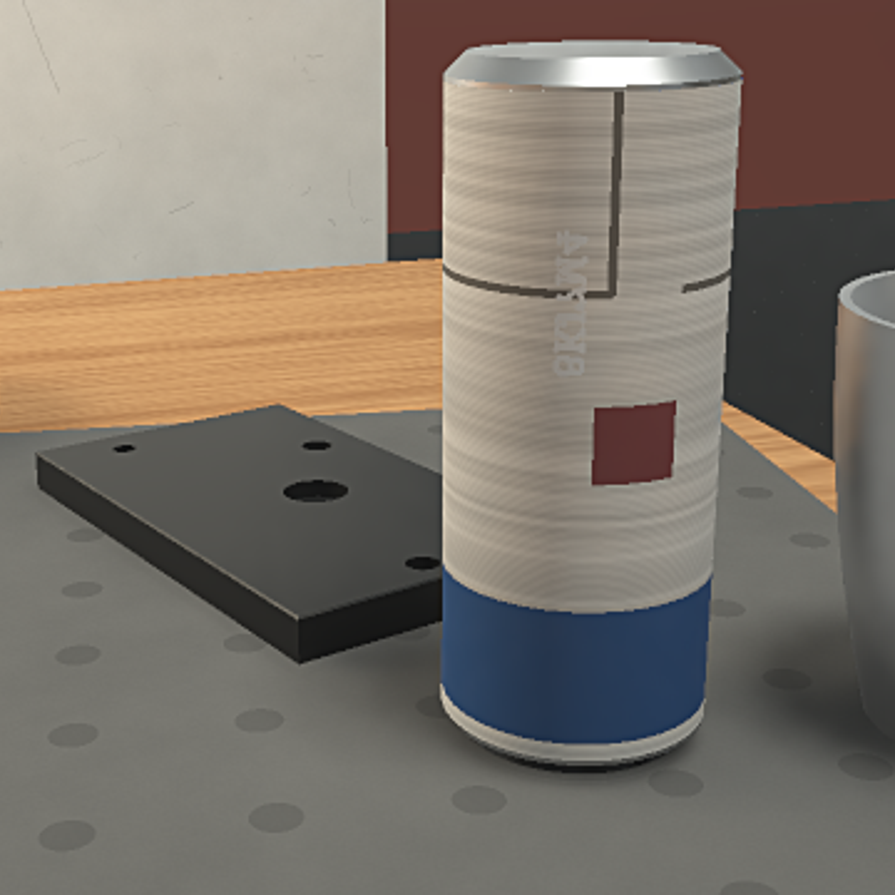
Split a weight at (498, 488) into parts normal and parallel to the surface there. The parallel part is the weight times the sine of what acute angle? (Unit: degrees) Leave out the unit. 90
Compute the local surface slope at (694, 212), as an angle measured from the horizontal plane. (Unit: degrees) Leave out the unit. 90
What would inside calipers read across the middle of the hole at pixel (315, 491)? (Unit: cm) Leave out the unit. 2
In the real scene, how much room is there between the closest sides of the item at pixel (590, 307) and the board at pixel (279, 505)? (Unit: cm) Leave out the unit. 3
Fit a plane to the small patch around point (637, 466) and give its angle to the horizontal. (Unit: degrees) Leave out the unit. 90
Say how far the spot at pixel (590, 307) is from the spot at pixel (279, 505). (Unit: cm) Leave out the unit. 16
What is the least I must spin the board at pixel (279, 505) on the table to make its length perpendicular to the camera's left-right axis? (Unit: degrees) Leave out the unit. 37
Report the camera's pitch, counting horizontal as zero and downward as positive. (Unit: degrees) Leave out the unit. 18
